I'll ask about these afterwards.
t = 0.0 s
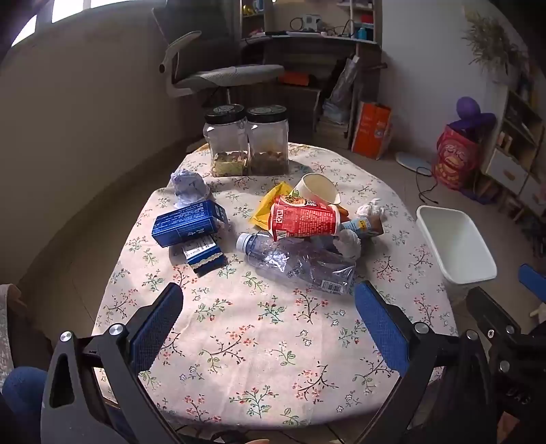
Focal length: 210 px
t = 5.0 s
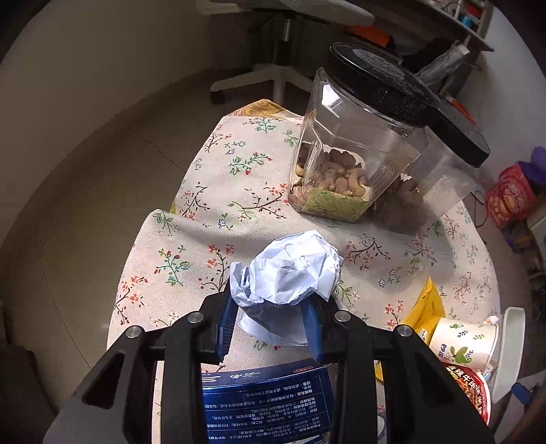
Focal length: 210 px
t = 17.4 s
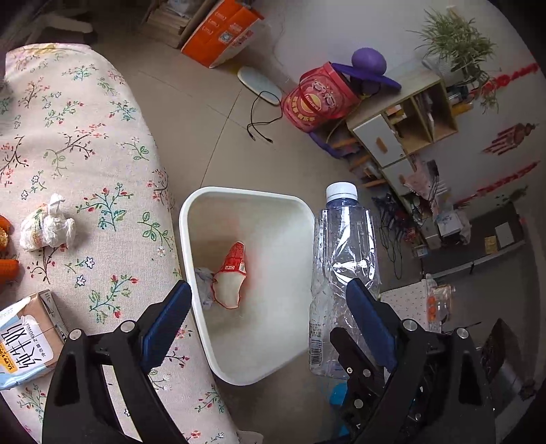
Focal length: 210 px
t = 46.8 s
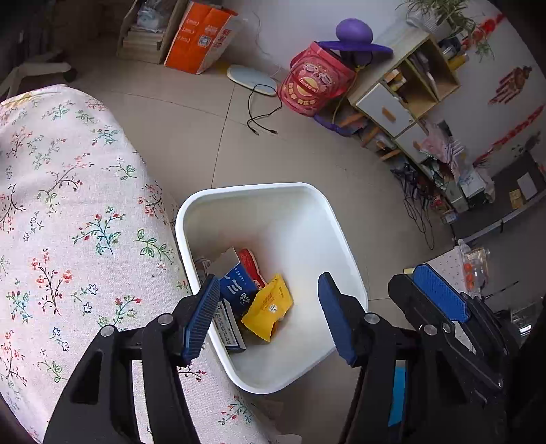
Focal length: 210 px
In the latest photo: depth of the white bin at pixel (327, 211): 12.0 inches
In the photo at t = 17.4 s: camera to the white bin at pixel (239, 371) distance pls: 7.4 inches
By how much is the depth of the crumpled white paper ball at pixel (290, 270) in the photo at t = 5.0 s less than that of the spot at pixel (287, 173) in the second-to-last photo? 28.2 inches
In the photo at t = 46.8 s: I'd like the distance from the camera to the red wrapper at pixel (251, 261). 17.8 inches
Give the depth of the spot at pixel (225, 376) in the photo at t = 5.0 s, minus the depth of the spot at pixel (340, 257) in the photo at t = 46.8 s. -6.9 inches
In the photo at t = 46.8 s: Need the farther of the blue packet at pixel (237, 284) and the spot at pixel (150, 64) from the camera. the spot at pixel (150, 64)
